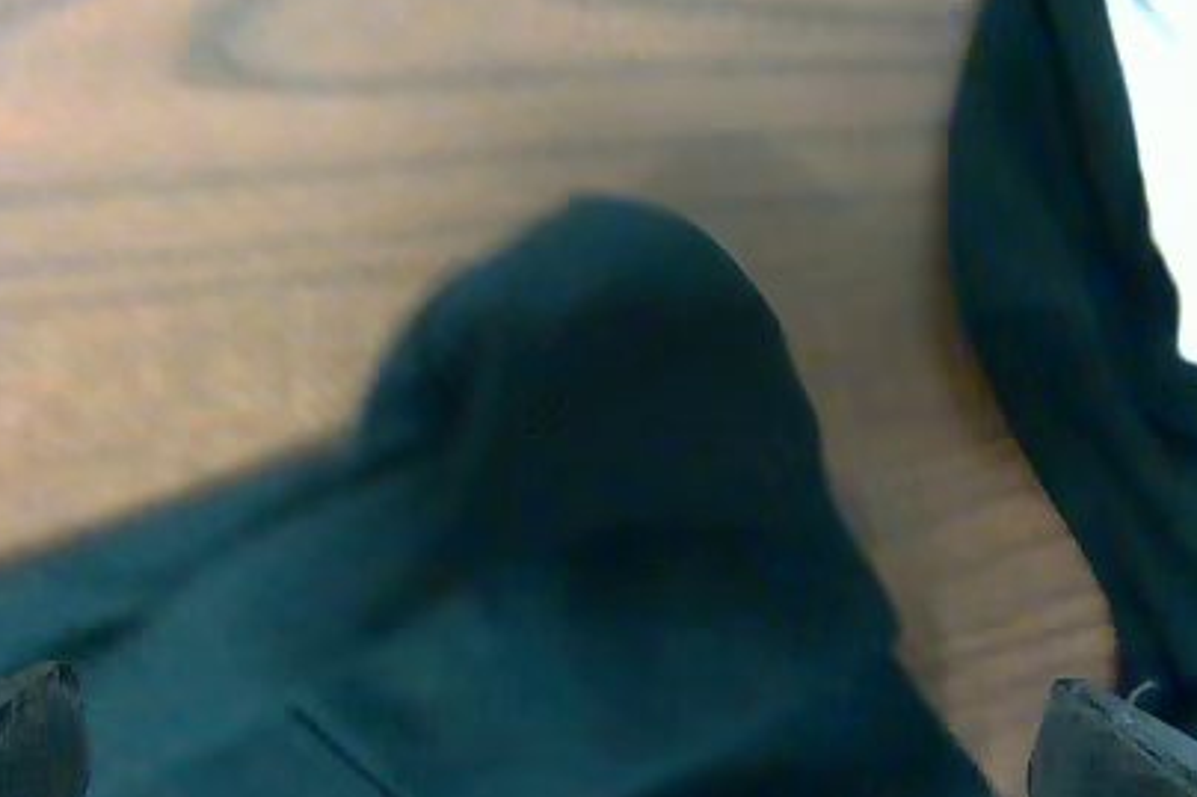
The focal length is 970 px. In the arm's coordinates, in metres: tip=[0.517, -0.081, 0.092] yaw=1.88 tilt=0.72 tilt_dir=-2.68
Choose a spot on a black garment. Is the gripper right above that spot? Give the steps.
Black garment: pixel (505, 700)
Going straight down, the gripper lands at: (627, 715)
Gap right in the image: about -0.024 m
Gap up in the image: about 0.003 m
Image right, in the arm's axes = (cos(yaw), sin(yaw)) = (cos(1.88), sin(1.88)) = (-0.304, 0.953)
Image up, in the arm's axes = (-sin(yaw), cos(yaw)) = (-0.953, -0.304)
Move = gap right * image right + gap up * image up = -0.024 * (-0.304, 0.953) + 0.003 * (-0.953, -0.304) = (0.004, -0.024) m
Target = tip + move = (0.517, -0.081) + (0.004, -0.024) = (0.521, -0.105) m
Length of the move = sqrt(0.004^2 + (-0.024)^2) = 0.024 m
Lined up (within 0.02 m)? 0.024 >= 0.02, so no
